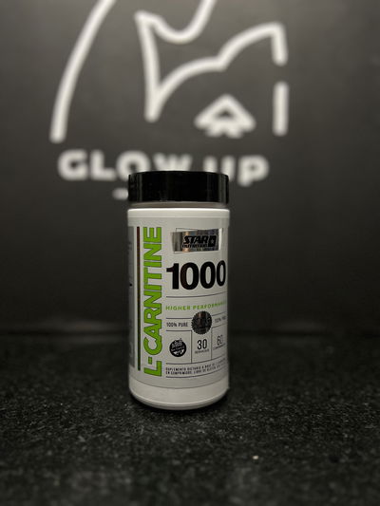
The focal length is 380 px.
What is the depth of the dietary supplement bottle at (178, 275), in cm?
24.7
